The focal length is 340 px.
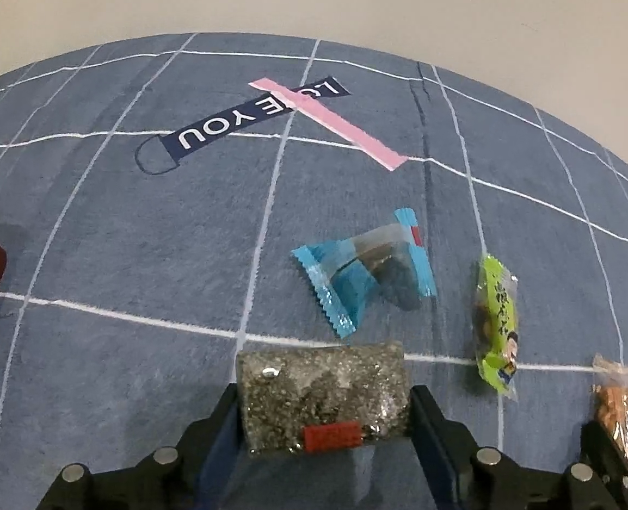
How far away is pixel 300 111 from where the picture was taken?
8.53 inches

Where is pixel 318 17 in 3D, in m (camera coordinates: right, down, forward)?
(0.001, -0.235, 0.268)

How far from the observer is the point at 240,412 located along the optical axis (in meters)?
0.095

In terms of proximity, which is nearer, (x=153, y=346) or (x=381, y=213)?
(x=153, y=346)

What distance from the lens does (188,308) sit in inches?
5.48

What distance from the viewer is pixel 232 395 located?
97 mm

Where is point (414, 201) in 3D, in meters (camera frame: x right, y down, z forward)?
(0.057, -0.031, 0.185)

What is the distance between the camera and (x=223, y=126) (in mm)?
201

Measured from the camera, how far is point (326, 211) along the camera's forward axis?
0.173 m

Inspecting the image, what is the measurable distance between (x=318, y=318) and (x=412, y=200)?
91 millimetres

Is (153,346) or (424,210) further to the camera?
(424,210)

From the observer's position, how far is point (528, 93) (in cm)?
28.6

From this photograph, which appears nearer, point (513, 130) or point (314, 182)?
point (314, 182)

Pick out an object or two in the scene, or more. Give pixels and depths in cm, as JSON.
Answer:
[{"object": "green pack", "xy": [496, 322], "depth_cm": 13.8}, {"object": "grey seed bar", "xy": [325, 398], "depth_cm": 9.6}, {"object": "blue candy", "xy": [368, 271], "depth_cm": 13.3}]

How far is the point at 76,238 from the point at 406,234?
0.171 meters

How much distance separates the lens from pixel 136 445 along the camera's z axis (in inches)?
4.18

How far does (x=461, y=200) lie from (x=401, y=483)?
0.531 ft

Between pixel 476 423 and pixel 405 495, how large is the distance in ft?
0.154
